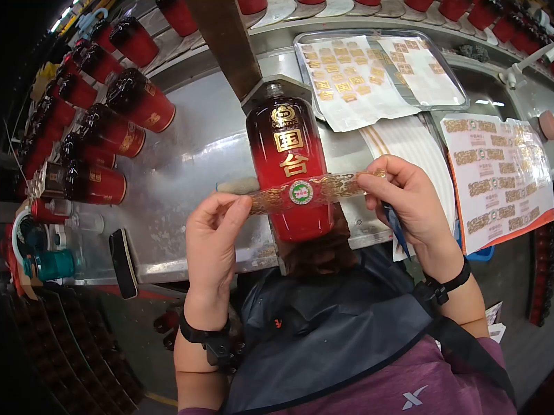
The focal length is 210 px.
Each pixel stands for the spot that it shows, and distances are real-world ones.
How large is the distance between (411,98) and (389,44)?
16.8 cm

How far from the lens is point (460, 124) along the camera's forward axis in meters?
0.282

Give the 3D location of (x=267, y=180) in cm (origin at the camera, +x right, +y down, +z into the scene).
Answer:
(-1.0, -3.0, 23.8)

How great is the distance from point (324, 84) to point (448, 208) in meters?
0.323

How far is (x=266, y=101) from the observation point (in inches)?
9.37

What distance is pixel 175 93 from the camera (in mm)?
402

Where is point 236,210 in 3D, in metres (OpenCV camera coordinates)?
(-0.042, 0.003, 0.215)

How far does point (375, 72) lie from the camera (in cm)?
32.9

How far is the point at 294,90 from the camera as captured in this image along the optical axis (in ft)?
0.828

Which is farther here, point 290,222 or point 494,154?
point 494,154

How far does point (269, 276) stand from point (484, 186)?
46.9 centimetres

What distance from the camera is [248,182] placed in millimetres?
245

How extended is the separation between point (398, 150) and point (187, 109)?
0.427 meters

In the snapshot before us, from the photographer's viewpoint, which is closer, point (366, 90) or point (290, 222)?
point (290, 222)

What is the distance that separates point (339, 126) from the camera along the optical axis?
298mm

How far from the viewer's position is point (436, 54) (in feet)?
0.952

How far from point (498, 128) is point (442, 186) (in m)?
0.271

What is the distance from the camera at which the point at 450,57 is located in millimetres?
296

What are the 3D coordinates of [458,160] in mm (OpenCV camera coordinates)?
(331, -91, 281)

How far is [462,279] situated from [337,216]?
0.202 metres

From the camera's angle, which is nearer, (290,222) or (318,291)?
(290,222)
